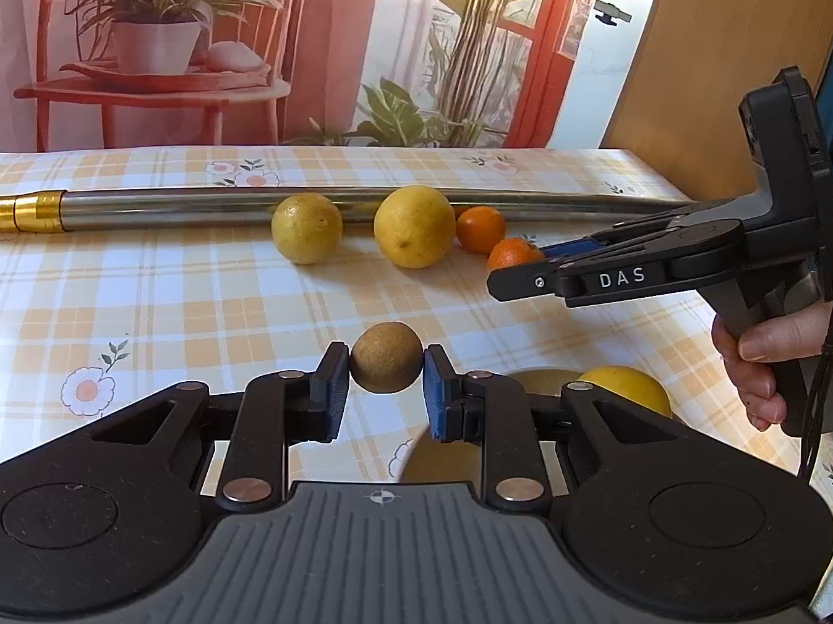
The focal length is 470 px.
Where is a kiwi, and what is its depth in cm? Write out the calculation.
Position in the image: (386, 357)
Endpoints: (386, 322), (386, 393)
Apparent size = 393 - 322 = 71 px
Real size ≈ 2.3 cm
Distance from the camera = focal length * real size / apparent size = 470 * 2.3 / 71 = 15.2 cm
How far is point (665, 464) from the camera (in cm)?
5.8
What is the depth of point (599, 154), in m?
0.620
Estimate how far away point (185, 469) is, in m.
0.069
